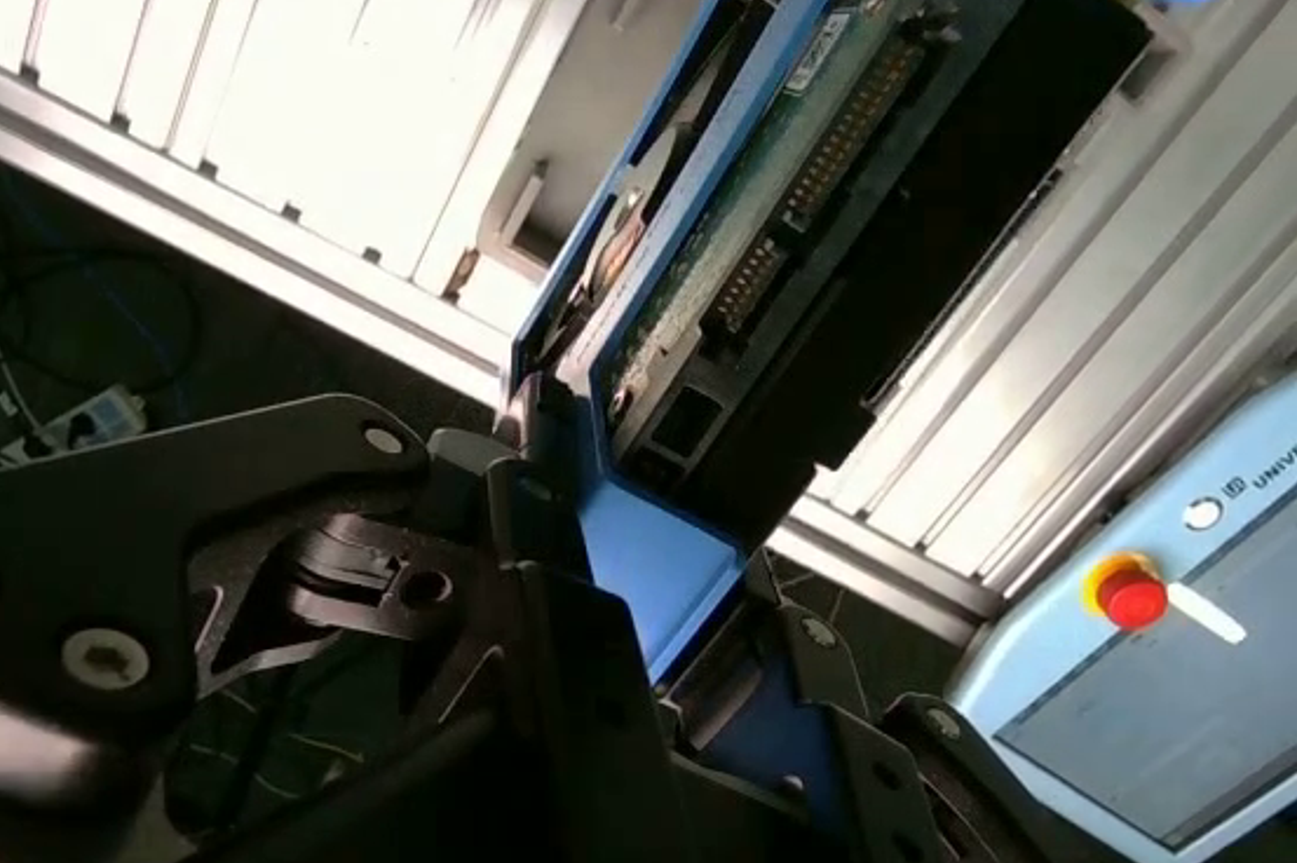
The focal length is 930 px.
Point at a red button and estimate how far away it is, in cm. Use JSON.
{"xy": [1129, 594], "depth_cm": 44.5}
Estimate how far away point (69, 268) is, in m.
1.25
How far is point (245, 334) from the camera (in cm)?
129.8
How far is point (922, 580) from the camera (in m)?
0.51
